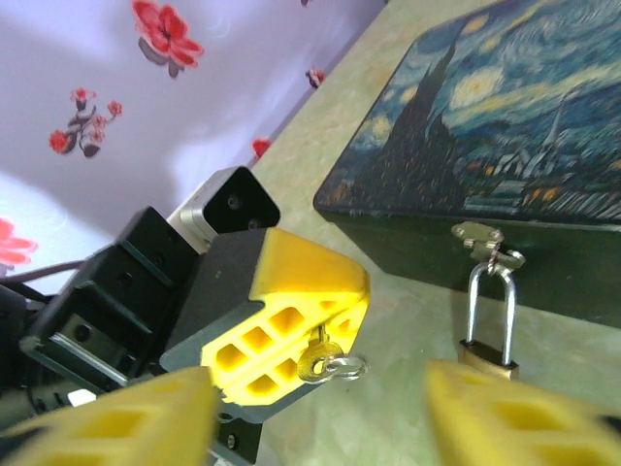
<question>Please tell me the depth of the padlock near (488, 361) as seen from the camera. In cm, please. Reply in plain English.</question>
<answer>From where the picture was taken, the padlock near (488, 361) is about 18 cm away.</answer>
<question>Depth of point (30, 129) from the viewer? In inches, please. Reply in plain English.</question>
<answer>From the viewpoint of this photo, point (30, 129) is 21 in away.</answer>
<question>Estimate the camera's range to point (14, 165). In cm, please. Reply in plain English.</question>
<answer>The distance from the camera to point (14, 165) is 54 cm.</answer>
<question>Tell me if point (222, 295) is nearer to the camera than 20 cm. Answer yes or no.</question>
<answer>yes</answer>
